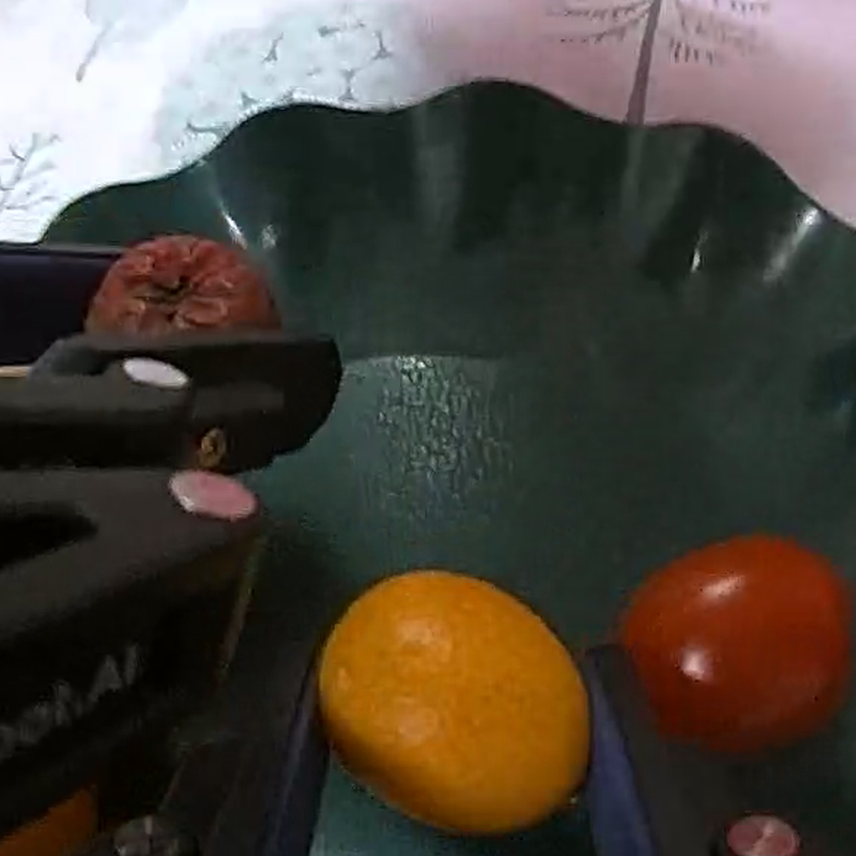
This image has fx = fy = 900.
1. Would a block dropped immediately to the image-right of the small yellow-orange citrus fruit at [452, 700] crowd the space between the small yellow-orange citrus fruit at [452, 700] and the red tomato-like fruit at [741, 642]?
yes
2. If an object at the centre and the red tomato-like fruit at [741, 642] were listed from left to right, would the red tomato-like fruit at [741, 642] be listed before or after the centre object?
after
